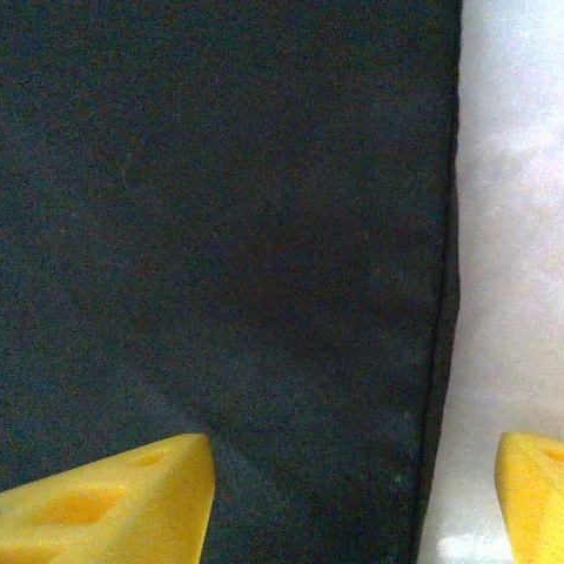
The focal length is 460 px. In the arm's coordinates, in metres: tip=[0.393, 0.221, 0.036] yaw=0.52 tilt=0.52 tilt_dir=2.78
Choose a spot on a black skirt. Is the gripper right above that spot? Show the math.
Black skirt: pixel (210, 235)
Where the gripper would land: (377, 427)
Error right in the picture ≈ -0.044 m
Error up in the picture ≈ 0.046 m
Picture right, in the arm's axes = (cos(yaw), sin(yaw)) = (cos(0.52), sin(0.52)) = (0.868, 0.497)
Picture up, in the arm's axes = (-sin(yaw), cos(yaw)) = (-0.497, 0.868)
Move = error right × picture right + error up × picture up = -0.044 × (0.868, 0.497) + 0.046 × (-0.497, 0.868) = (-0.061, 0.018) m
New position = tip + move = (0.393, 0.221) + (-0.061, 0.018) = (0.332, 0.239) m
Distance to move = √((-0.061)² + 0.018²) = 0.064 m
Lined up (within 0.02 m)? 0.064 ≥ 0.02, so no
